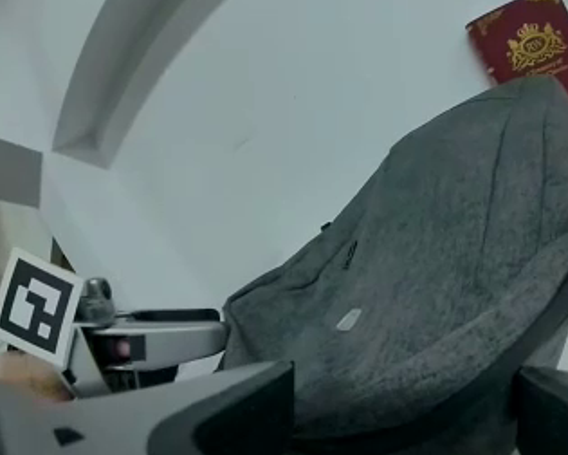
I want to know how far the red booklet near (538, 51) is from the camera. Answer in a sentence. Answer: The red booklet near (538, 51) lies at roughly 25.1 centimeters from the camera.
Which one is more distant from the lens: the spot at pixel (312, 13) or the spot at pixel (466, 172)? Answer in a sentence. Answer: When the spot at pixel (312, 13) and the spot at pixel (466, 172) are compared by camera distance, the farther is the spot at pixel (312, 13).
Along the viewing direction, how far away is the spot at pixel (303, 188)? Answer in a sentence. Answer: The picture puts the spot at pixel (303, 188) at a depth of 63.5 centimeters.
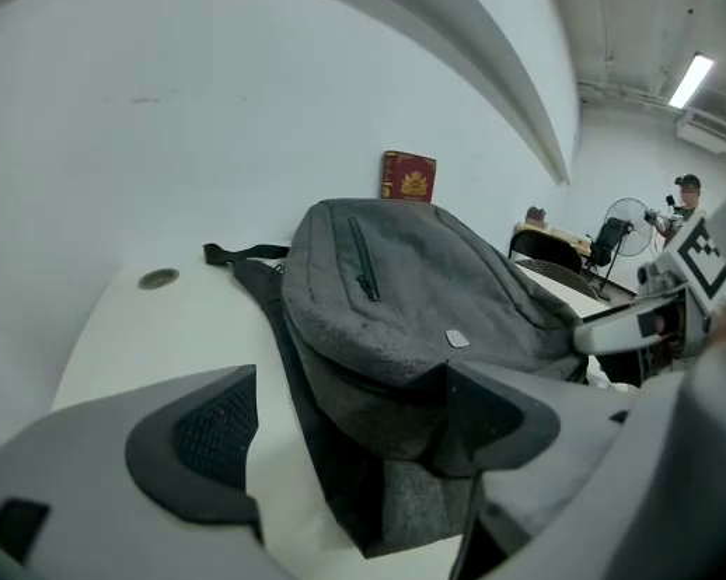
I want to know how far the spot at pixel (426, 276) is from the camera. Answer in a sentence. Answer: The spot at pixel (426, 276) lies at roughly 25.9 centimeters from the camera.
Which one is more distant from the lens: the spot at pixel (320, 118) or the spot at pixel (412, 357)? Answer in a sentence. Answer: When the spot at pixel (320, 118) and the spot at pixel (412, 357) are compared by camera distance, the farther is the spot at pixel (320, 118).
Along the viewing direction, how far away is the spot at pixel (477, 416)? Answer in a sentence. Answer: The picture puts the spot at pixel (477, 416) at a depth of 7.0 centimeters.
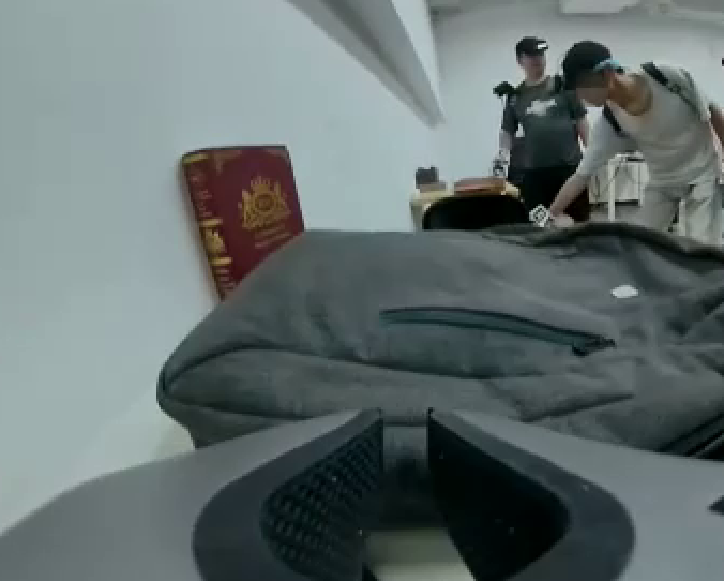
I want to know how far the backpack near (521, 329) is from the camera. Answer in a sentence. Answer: The backpack near (521, 329) lies at roughly 18.7 centimeters from the camera.
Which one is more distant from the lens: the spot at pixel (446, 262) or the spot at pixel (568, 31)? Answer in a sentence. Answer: When the spot at pixel (446, 262) and the spot at pixel (568, 31) are compared by camera distance, the farther is the spot at pixel (568, 31).
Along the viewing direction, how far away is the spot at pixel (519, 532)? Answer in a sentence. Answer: The picture puts the spot at pixel (519, 532) at a depth of 6.4 centimeters.
